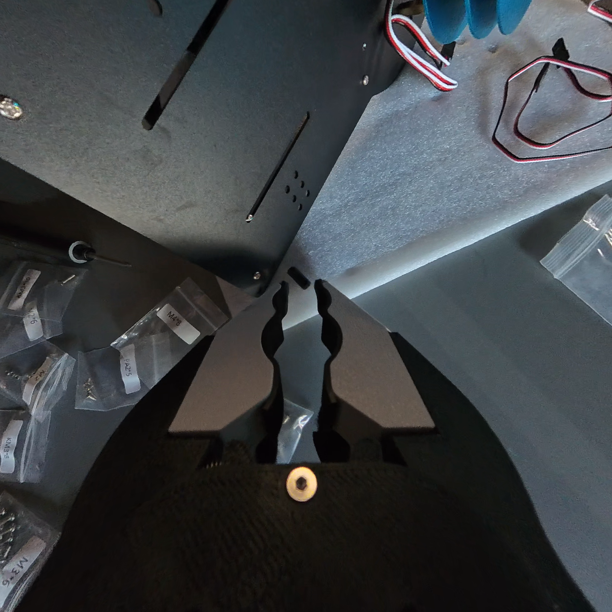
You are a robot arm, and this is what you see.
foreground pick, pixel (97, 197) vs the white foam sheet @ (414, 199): pixel (97, 197)
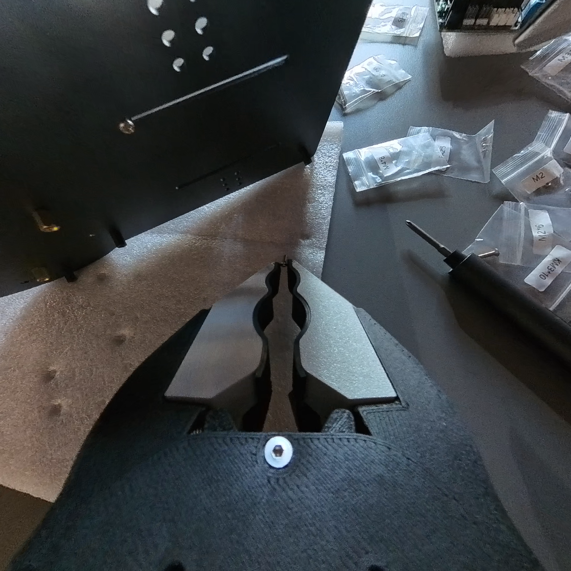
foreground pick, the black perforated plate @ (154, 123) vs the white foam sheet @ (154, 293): the black perforated plate
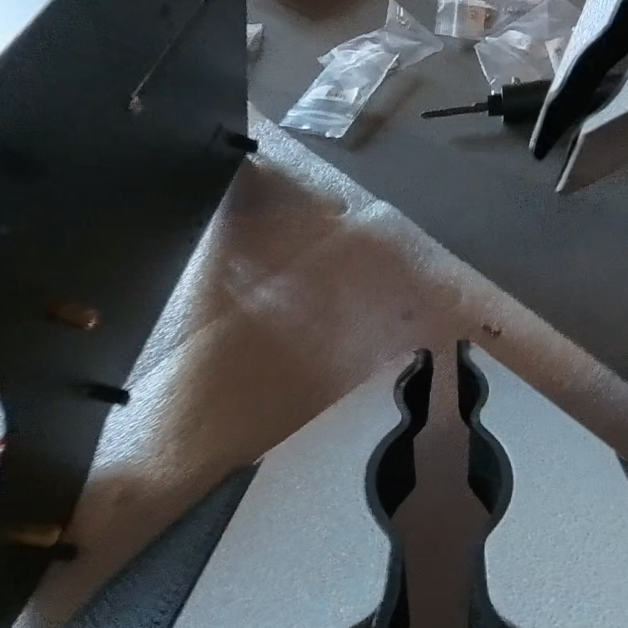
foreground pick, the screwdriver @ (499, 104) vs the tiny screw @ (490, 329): the tiny screw
